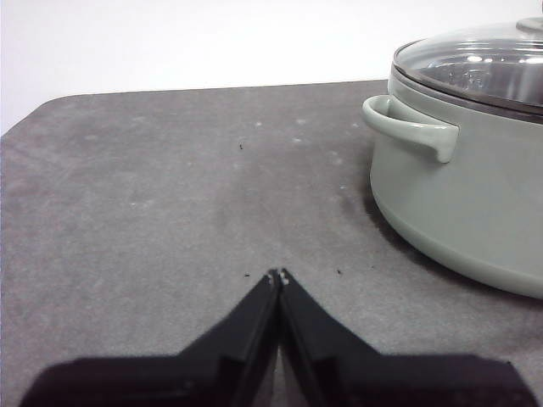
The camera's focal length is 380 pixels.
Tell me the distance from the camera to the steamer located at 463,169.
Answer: From where the picture was taken, the steamer located at 463,169 is about 243 mm away.
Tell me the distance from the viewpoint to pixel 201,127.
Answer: The estimated depth of pixel 201,127 from the camera is 569 mm.
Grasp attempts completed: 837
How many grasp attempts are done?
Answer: 837 grasp attempts have been completed.
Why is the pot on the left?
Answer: It's on the right.
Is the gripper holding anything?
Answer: No, the gripper isn't holding anything.
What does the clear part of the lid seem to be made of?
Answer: Glass, it seems.
